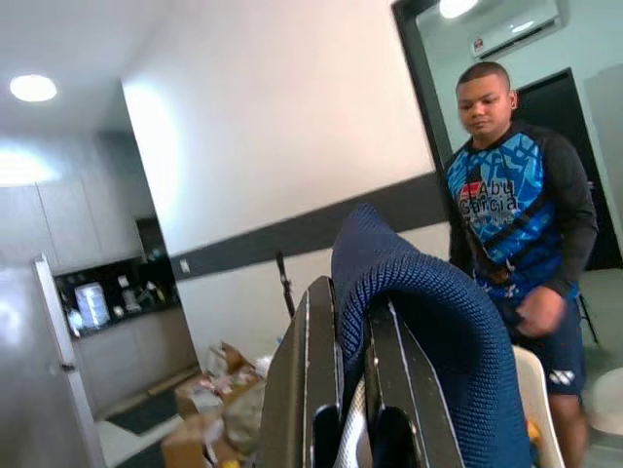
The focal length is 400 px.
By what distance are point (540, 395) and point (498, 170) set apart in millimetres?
621

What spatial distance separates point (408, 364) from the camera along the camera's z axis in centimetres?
7.2

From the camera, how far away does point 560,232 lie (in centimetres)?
111.0

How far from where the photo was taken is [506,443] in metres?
0.083

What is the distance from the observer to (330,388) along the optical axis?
0.067m

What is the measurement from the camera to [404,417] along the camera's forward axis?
0.064 metres

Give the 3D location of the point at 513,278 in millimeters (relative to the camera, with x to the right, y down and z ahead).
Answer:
(613, 139, 1207)

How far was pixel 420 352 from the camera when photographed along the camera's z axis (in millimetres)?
74

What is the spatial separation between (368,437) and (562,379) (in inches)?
53.29

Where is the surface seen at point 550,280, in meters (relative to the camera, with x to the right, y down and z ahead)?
(0.649, 0.130, 1.076)

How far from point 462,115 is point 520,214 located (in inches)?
12.84

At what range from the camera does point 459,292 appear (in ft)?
0.270

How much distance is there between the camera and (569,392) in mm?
1142

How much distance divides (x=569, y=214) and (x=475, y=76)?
0.454 meters

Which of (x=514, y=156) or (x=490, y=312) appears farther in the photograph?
(x=514, y=156)

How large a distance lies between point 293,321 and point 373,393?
2.3 cm

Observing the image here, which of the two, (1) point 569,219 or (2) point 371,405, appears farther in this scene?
(1) point 569,219

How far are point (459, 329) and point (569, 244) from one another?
1176 millimetres

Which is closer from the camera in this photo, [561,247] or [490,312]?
[490,312]

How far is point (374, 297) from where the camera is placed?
0.082m

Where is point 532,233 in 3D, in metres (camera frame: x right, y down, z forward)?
(0.627, 0.002, 1.124)
